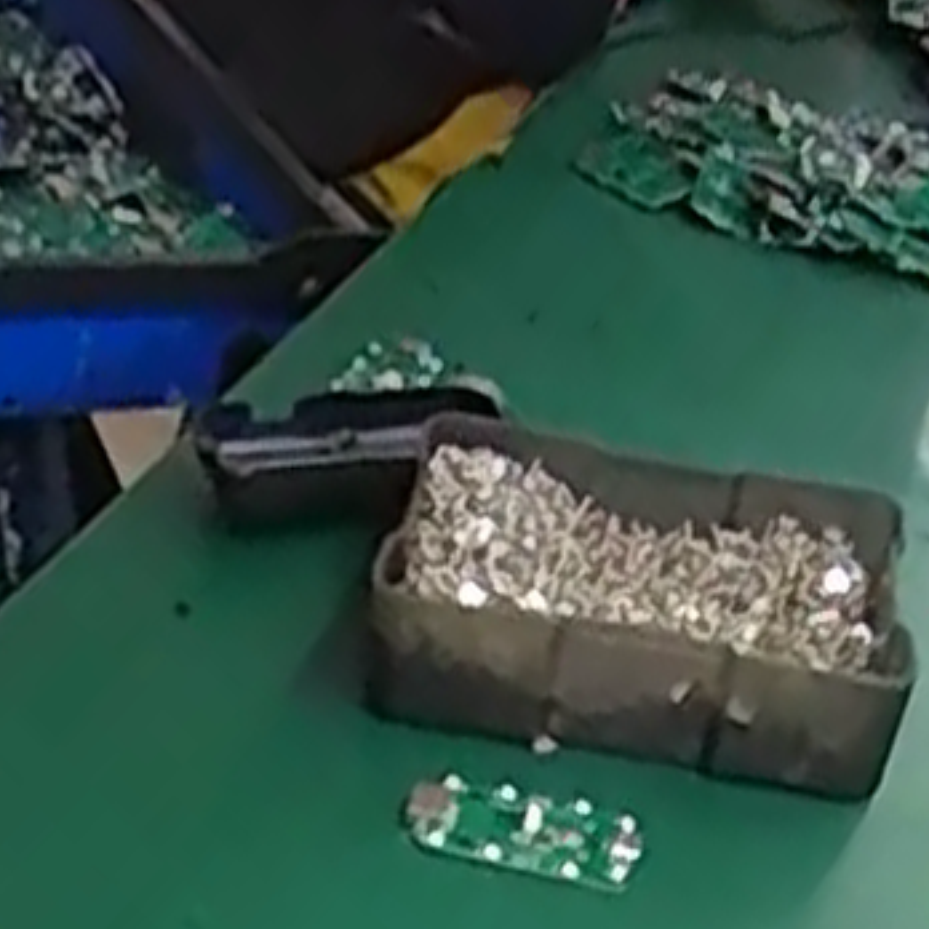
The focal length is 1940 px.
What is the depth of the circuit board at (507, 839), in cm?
54.5
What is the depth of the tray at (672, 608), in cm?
61.7
